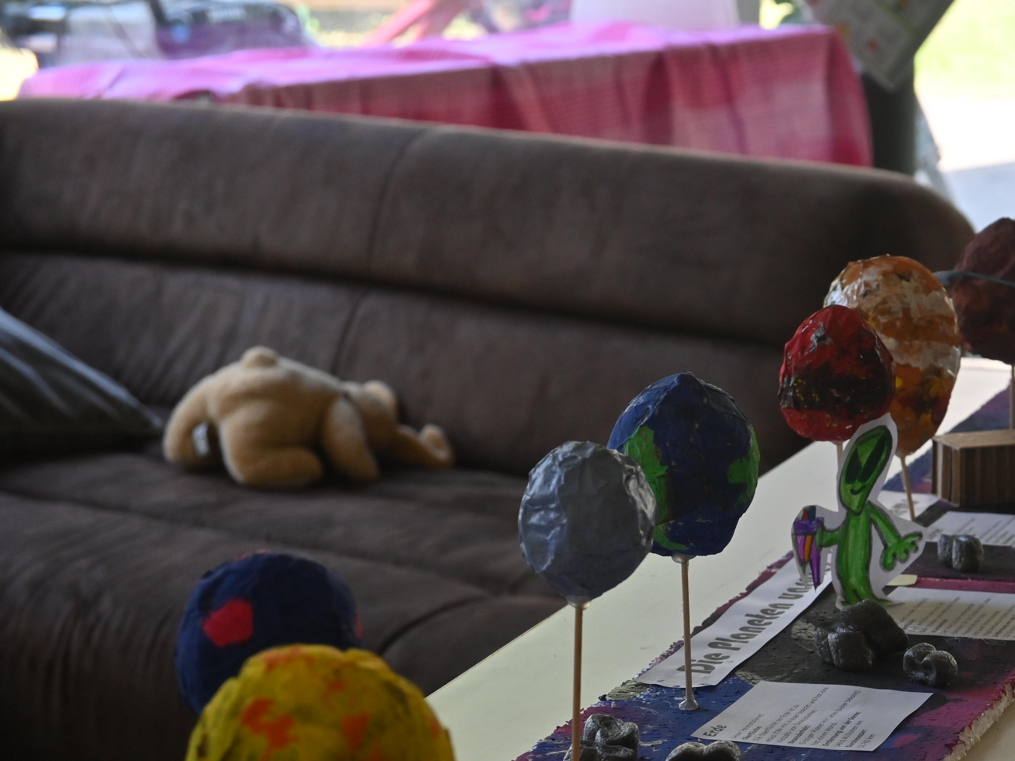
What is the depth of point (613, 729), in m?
1.488
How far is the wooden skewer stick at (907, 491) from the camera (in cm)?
197.3
